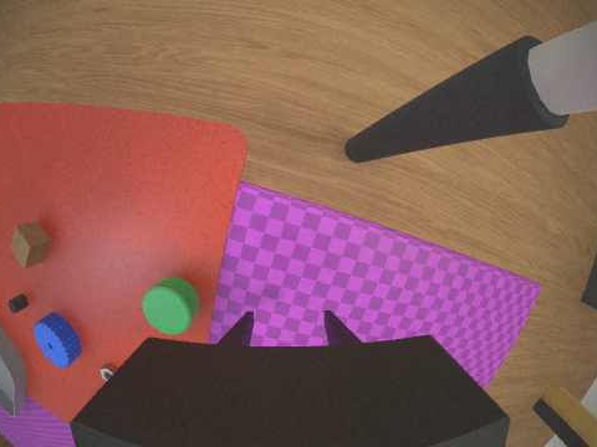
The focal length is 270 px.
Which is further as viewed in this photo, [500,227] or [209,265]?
[500,227]

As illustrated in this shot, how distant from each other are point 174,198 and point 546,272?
5.417ft

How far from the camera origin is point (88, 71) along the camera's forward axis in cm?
72.1

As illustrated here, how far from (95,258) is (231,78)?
0.798m

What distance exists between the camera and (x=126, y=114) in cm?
14.9

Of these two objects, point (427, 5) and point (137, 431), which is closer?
point (137, 431)

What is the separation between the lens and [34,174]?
14.9cm

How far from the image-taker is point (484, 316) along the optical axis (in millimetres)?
190

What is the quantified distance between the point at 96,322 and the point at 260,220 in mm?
176

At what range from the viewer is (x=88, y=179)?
0.154 meters

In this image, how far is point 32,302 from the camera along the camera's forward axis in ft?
0.552

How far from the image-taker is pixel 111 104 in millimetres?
758

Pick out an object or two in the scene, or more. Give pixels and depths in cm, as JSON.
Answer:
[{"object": "gear", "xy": [57, 339], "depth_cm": 15.1}, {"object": "cylinder", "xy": [171, 304], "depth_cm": 14.9}, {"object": "cap", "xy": [18, 303], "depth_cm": 15.3}, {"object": "nut", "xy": [106, 369], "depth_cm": 17.1}, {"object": "block", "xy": [30, 243], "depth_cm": 13.5}]

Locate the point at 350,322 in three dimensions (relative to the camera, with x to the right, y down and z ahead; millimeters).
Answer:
(38, 72, 183)

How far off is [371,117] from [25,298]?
947 mm

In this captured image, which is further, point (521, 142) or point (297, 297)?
point (521, 142)

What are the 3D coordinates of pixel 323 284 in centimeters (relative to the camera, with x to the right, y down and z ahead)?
(1.7, 4.2, 17.7)

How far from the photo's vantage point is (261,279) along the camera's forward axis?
0.572ft
